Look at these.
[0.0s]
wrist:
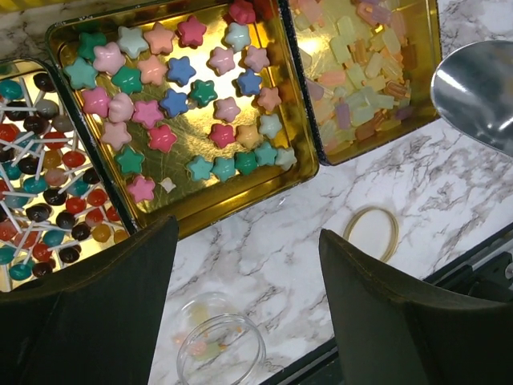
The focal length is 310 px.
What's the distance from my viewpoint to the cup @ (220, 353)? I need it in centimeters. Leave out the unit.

35.5

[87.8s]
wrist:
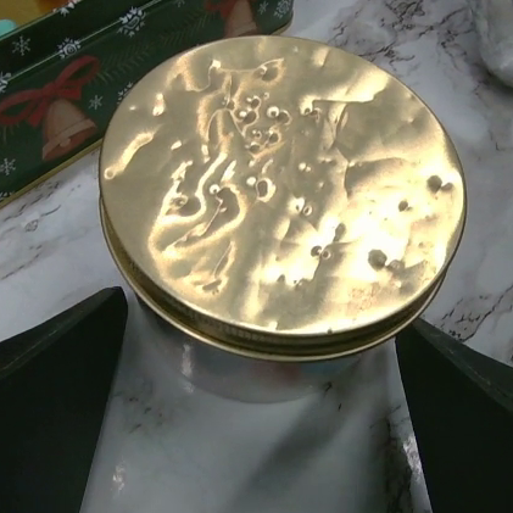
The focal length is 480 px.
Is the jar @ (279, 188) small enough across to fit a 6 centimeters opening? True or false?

false

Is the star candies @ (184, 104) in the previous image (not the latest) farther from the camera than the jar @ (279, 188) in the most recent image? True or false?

true

